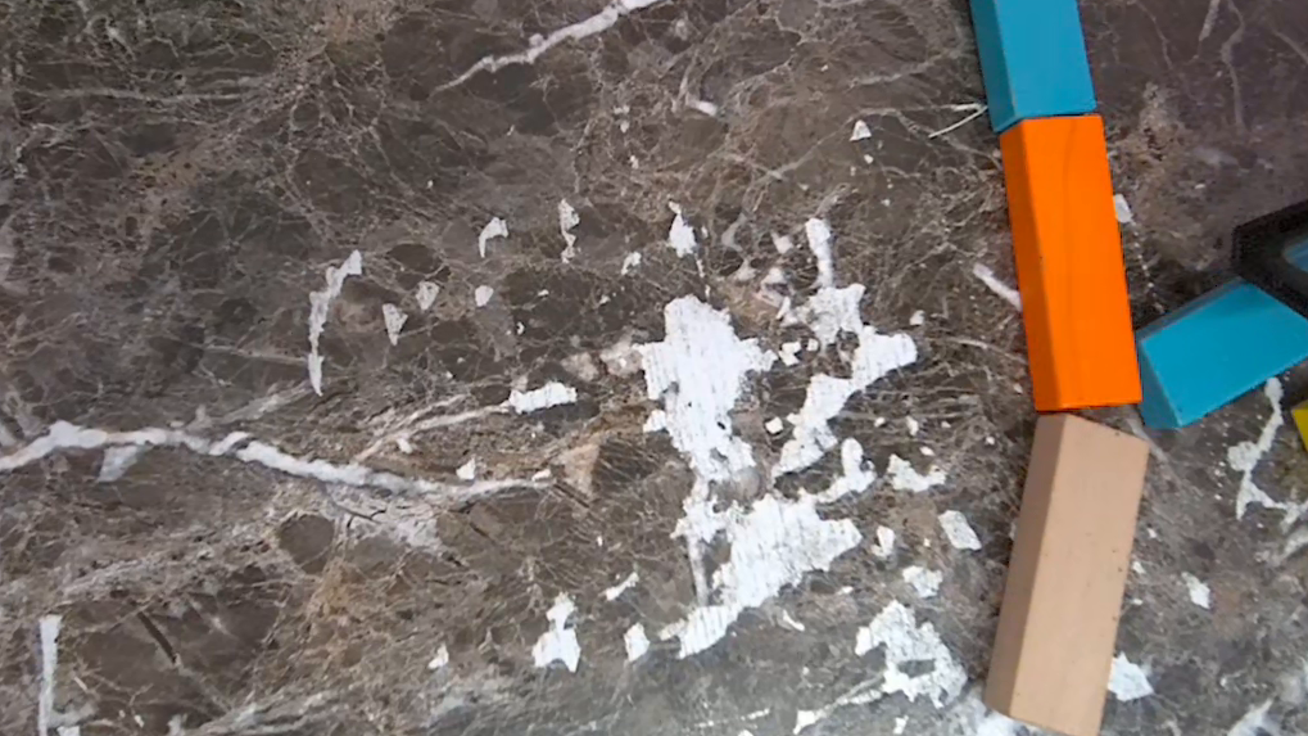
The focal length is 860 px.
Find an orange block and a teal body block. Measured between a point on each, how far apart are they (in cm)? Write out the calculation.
Orange block: at (1064, 230), depth ≈ 27.8 cm
Teal body block: at (1022, 0), depth ≈ 28.5 cm
Difference across the image ≈ 7.2 cm
Depth difference = 28.5 - 27.8 = 0.7 cm
Distance = √(difference across the image² + depth difference²) = √(7.2² + 0.7²) = 7.2 cm
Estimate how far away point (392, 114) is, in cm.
27.5
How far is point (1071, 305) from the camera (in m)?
0.276
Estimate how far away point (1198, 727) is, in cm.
28.1
